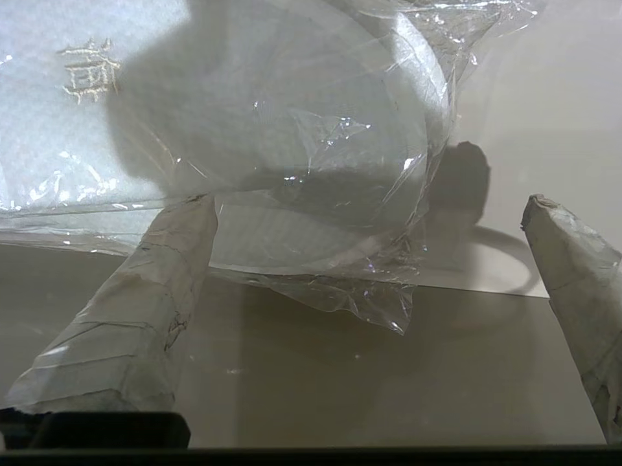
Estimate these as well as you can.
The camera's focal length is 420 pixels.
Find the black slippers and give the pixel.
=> not in view
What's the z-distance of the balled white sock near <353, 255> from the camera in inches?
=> no balled white sock visible
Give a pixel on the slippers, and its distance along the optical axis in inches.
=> <244, 116>, 5.6 inches
